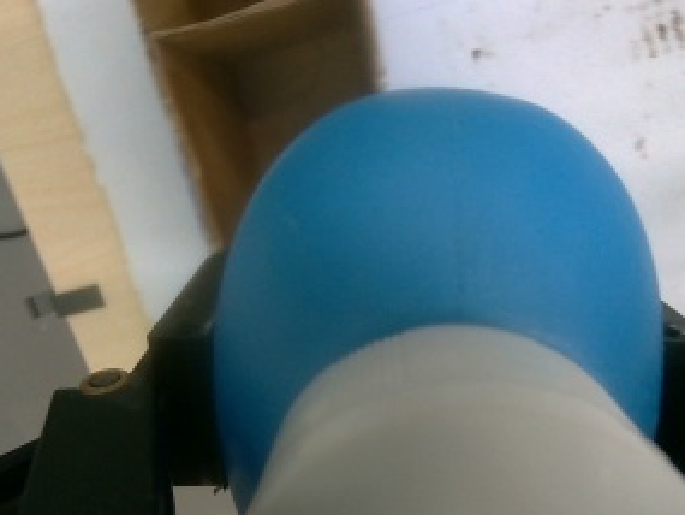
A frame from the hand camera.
(1) If you measured from the camera, how much farther would the spot at pixel [159, 297] be than the spot at pixel [335, 27]?
Solution: My estimate is 8.8 centimetres.
(2) Guess how far the spot at pixel [385, 73] is from the lens.
Solution: The spot at pixel [385, 73] sits about 38.6 centimetres away.
(3) is the spot at pixel [46, 102] behind the spot at pixel [217, 191] depth-wise
(yes/no)
Solution: Yes
